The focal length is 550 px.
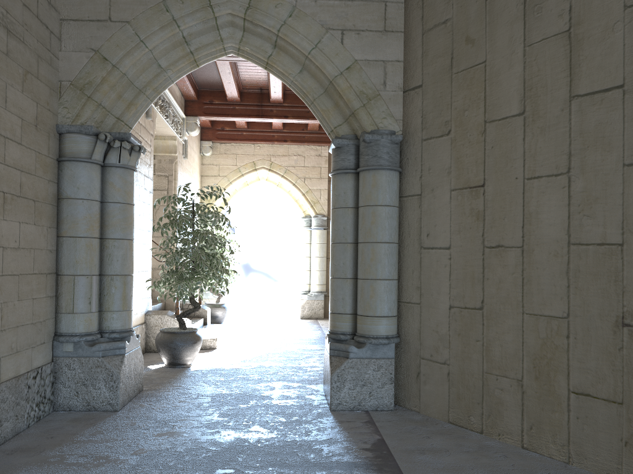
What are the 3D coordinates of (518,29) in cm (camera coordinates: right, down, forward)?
(104, -120, 281)

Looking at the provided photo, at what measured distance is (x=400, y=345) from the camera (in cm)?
355

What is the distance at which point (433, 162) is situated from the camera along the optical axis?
3324 mm

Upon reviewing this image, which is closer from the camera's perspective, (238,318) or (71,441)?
(71,441)

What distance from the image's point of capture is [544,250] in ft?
8.74

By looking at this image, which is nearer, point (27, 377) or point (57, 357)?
point (27, 377)

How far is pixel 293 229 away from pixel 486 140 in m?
8.23

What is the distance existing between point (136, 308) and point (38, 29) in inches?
110

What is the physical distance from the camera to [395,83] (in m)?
3.47

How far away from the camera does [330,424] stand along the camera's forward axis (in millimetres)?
3121

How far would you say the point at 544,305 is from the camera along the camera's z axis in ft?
8.73

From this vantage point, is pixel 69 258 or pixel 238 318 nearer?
pixel 69 258

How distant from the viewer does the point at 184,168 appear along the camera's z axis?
7599 millimetres

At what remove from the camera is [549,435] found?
103 inches

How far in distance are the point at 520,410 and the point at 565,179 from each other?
3.81 ft

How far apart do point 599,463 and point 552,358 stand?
0.49 m

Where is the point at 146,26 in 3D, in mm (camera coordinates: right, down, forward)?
(-1049, -1457, 3372)

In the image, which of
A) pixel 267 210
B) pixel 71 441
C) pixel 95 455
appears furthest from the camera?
pixel 267 210

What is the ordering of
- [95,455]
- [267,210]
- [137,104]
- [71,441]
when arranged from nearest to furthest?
[95,455]
[71,441]
[137,104]
[267,210]

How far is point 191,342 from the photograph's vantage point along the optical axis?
185 inches

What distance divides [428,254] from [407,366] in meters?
0.74

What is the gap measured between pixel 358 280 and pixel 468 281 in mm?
738

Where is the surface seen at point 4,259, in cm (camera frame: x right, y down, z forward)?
(-155, -1, 271)
